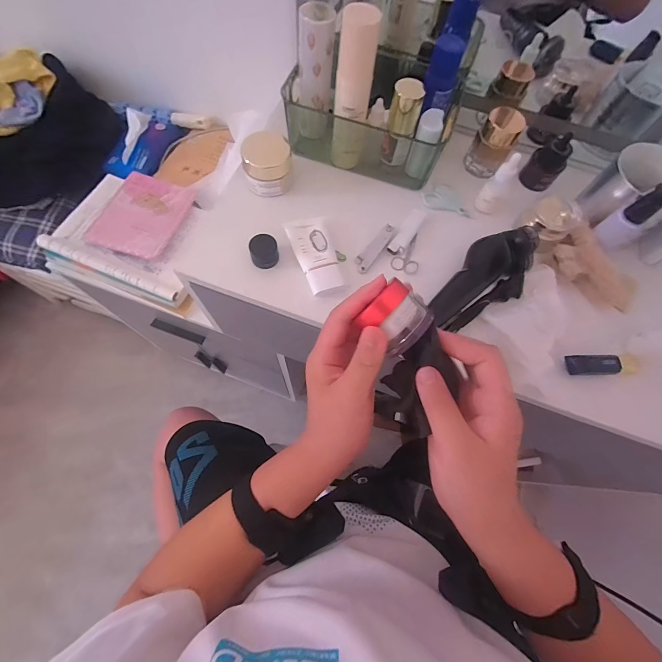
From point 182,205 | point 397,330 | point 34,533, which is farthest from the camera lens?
point 34,533

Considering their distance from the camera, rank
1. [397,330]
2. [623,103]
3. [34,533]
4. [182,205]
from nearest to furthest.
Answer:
[397,330]
[623,103]
[182,205]
[34,533]

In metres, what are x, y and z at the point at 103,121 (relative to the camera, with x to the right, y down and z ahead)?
(-0.486, -0.446, 0.701)

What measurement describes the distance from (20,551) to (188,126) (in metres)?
1.247

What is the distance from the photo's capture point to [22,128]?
0.624 metres

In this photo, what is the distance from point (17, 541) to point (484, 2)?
1.888 metres

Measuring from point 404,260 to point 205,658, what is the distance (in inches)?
15.97

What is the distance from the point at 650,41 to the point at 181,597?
0.877 meters

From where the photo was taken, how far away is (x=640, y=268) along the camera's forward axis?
434 mm

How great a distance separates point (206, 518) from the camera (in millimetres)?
297

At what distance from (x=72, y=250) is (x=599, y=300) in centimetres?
79.4

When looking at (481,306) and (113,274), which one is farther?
(113,274)

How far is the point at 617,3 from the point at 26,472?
6.457ft

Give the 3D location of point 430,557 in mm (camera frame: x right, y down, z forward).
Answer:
(96, 218, 315)

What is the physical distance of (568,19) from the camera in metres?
0.595

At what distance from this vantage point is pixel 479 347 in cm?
24.6

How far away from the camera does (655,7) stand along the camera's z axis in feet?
2.295

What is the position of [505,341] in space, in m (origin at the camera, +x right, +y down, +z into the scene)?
(0.192, 0.012, 0.363)

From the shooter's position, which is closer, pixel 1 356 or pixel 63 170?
pixel 63 170

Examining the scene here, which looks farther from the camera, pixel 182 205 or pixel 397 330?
pixel 182 205

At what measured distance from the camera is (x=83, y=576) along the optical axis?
0.916 metres

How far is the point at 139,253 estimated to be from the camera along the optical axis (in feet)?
1.857

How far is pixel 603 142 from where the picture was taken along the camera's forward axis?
1.477 ft
